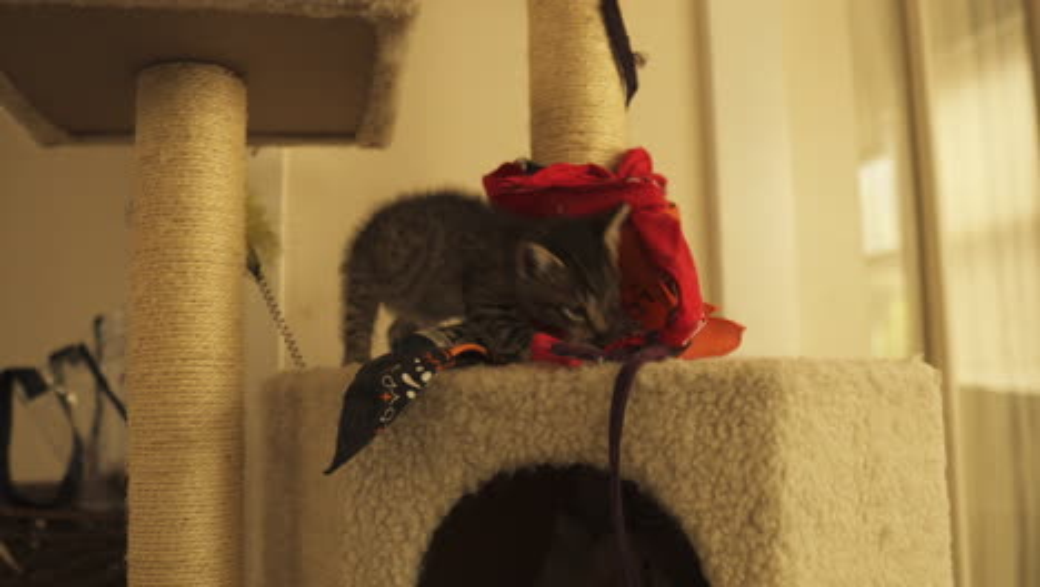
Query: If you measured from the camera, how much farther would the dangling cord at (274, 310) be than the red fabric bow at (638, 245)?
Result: 11.4cm.
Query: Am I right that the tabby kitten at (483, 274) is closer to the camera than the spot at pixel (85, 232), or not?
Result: Yes.
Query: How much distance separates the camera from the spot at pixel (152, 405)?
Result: 62.3cm.
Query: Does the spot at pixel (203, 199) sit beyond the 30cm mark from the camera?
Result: Yes.
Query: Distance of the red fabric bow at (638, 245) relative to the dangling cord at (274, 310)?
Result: 27.8cm.
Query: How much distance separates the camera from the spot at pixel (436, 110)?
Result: 89.7cm.
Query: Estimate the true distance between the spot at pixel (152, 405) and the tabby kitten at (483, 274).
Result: 22.6cm.
